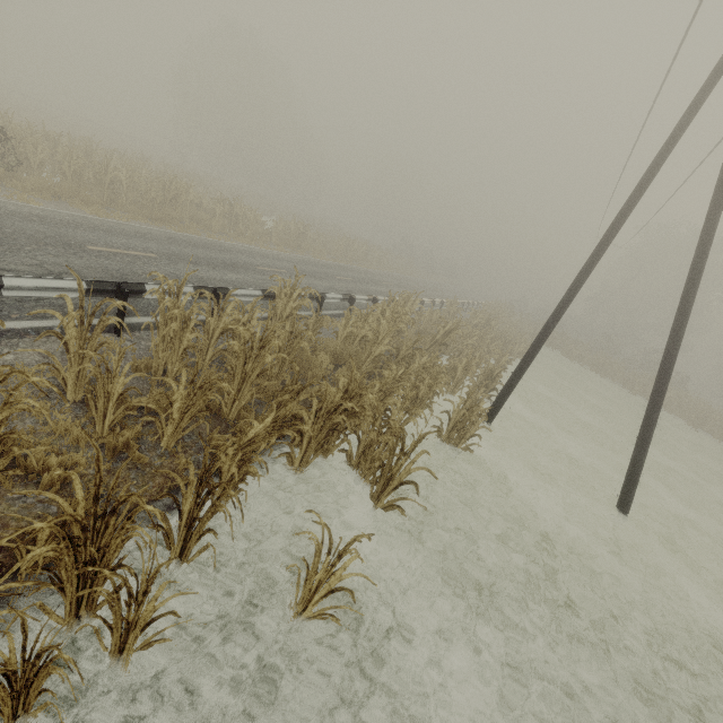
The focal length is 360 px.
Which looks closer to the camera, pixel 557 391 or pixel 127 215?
pixel 127 215

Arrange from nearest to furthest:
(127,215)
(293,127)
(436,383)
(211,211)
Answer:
1. (436,383)
2. (127,215)
3. (211,211)
4. (293,127)

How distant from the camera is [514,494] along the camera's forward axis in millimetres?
8414

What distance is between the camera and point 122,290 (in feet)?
20.4

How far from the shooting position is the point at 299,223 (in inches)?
973

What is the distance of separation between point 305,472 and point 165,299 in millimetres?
3441

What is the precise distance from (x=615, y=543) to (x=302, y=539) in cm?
764

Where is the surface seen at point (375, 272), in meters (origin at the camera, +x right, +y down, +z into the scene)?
(1.11, -6.96, 28.38)

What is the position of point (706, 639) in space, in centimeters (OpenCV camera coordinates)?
(629, 507, 659)

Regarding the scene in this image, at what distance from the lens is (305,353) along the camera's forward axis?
25.9 ft

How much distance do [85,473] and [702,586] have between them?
12132mm

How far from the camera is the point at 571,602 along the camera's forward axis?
6008mm

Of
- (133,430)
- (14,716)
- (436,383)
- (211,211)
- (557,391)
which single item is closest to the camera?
(14,716)

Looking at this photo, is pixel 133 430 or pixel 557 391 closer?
pixel 133 430

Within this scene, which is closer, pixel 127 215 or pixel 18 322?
pixel 18 322

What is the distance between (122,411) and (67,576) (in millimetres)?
2142

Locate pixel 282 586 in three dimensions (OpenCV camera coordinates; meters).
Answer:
(-0.92, 2.65, 4.26)

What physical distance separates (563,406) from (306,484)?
55.4 ft

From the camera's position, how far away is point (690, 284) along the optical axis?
7.91 m

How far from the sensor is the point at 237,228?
2008 centimetres
